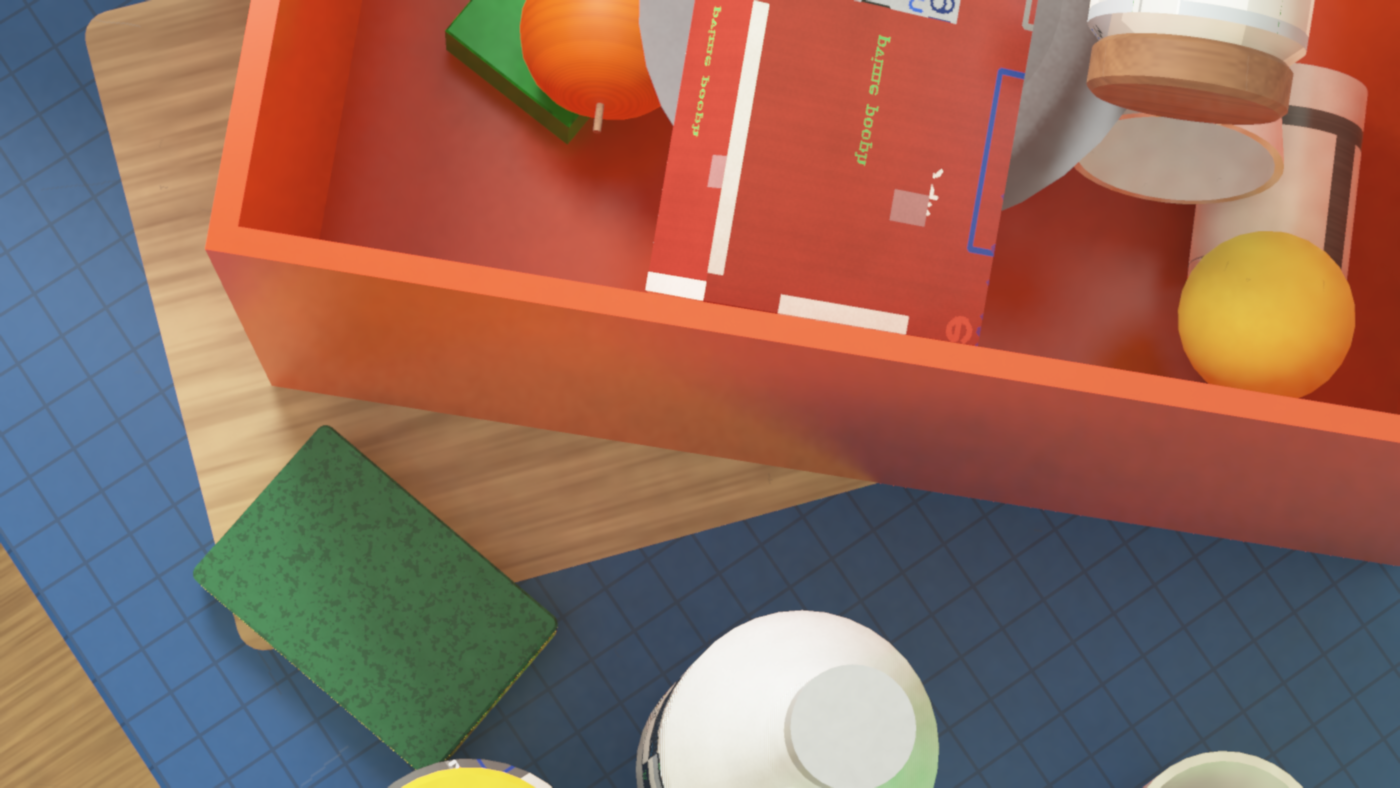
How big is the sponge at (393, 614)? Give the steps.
Physical span ≈ 10.5 cm
Edges: (257, 497), (496, 702)
Span in pixels = √((496 − 257)² + (702 − 497)²) = 315 px
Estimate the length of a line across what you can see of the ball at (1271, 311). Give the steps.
Physical span ≈ 5.5 cm
Edges: (1181, 297), (1354, 325)
Span in pixels = √((1354 − 1181)² + (325 − 297)²) = 175 px
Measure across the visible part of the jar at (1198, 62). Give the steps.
Physical span ≈ 6.0 cm
Edges: (1090, 62), (1294, 62)
Span in pixels = 1294 − 1090 = 204 px
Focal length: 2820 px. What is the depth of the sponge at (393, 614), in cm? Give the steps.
Depth = focal length × physical span ÷ span in pixels = 2820 × 10.5 ÷ 315 = 94.0 cm
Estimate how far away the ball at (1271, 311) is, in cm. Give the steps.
Depth = focal length × physical span ÷ span in pixels = 2820 × 5.5 ÷ 175 = 88.6 cm
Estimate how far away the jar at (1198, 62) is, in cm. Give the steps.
Depth = focal length × physical span ÷ span in pixels = 2820 × 6.0 ÷ 204 = 82.9 cm
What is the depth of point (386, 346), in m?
0.864
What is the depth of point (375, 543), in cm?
94.2
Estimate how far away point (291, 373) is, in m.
0.943
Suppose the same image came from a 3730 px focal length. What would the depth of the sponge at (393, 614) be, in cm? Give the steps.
Depth = focal length × physical span ÷ span in pixels = 3730 × 10.5 ÷ 315 = 124.3 cm
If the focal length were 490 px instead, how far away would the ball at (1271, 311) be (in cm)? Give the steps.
Depth = focal length × physical span ÷ span in pixels = 490 × 5.5 ÷ 175 = 15.4 cm
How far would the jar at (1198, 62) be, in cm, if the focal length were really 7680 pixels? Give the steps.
Depth = focal length × physical span ÷ span in pixels = 7680 × 6.0 ÷ 204 = 225.9 cm
